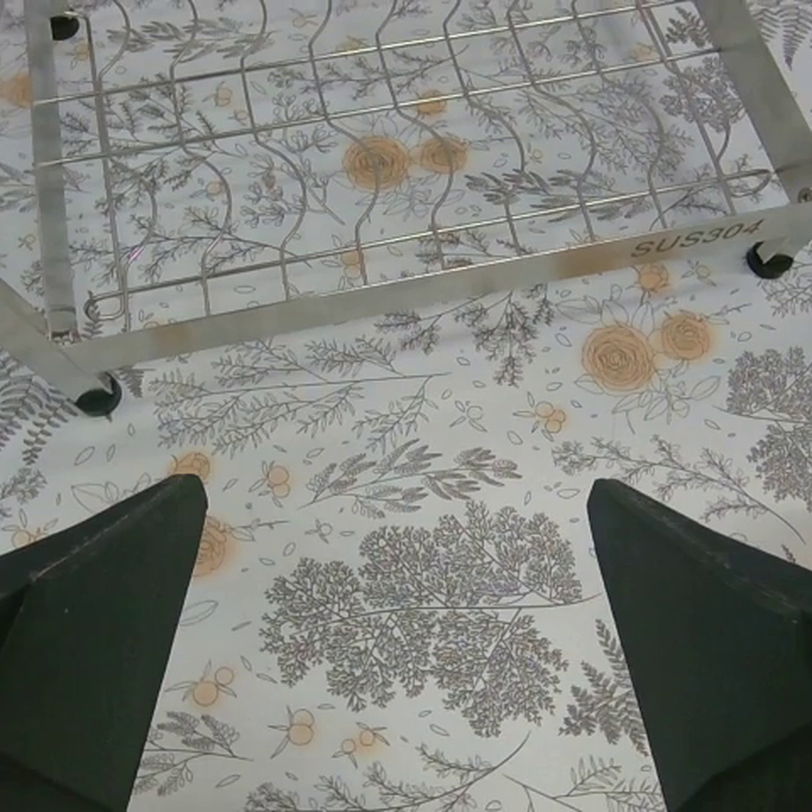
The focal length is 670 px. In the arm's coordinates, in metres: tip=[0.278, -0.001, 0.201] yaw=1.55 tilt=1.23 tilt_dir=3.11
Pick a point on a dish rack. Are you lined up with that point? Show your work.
Dish rack: at (383, 134)
Going straight down, the gripper lands at: (384, 578)
Gap right in the image ~ -0.004 m
Gap up in the image ~ 0.262 m
Image right, in the arm's axes = (cos(yaw), sin(yaw)) = (cos(1.55), sin(1.55)) = (0.021, 1.000)
Image up, in the arm's axes = (-sin(yaw), cos(yaw)) = (-1.000, 0.021)
Move = gap right * image right + gap up * image up = -0.004 * (0.021, 1.000) + 0.262 * (-1.000, 0.021) = (-0.262, 0.002) m
New position = tip + move = (0.278, -0.001) + (-0.262, 0.002) = (0.016, 0.001) m
Length of the move = sqrt((-0.262)**2 + 0.002**2) = 0.262 m
Lined up (within 0.02 m)? 0.262 >= 0.02, so no
